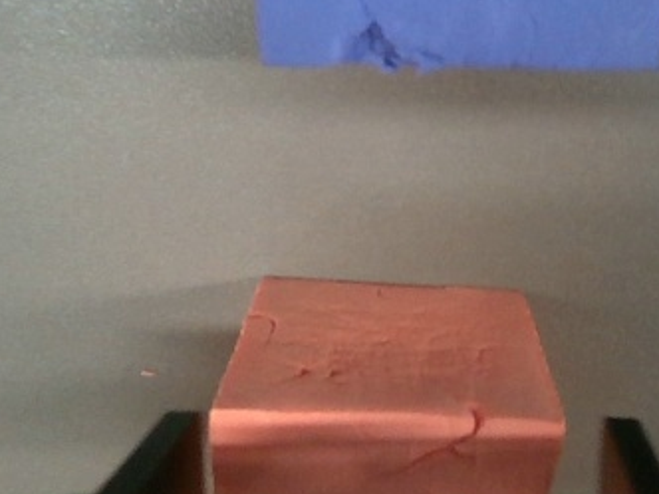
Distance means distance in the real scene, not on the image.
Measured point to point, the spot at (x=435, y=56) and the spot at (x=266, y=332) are 7.6 cm apart.
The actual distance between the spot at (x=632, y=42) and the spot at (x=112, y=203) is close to 12.2 cm.
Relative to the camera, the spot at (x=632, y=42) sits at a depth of 10.7 cm.
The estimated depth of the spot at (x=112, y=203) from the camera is 18.4 cm.
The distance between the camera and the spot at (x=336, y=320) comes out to 16.8 cm.
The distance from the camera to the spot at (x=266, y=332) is 16.4 cm.
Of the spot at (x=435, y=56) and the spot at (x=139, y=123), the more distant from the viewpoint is the spot at (x=139, y=123).
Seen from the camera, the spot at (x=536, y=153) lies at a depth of 17.2 cm.
